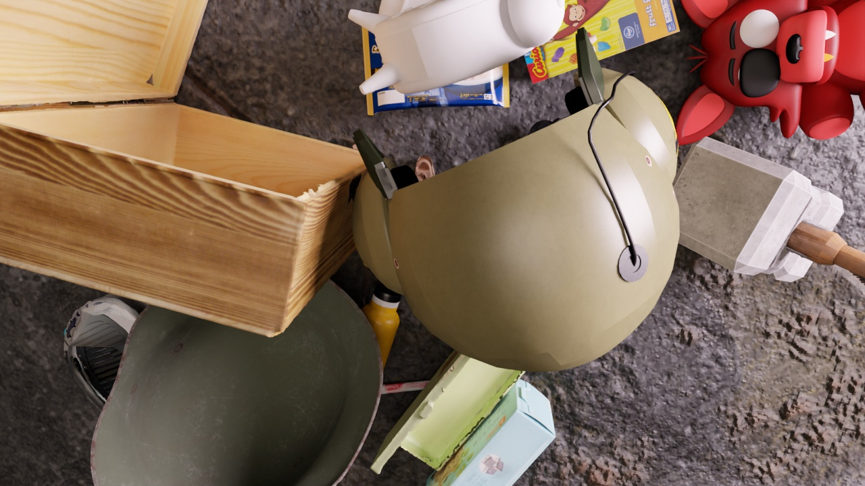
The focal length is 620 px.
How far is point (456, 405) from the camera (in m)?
0.590
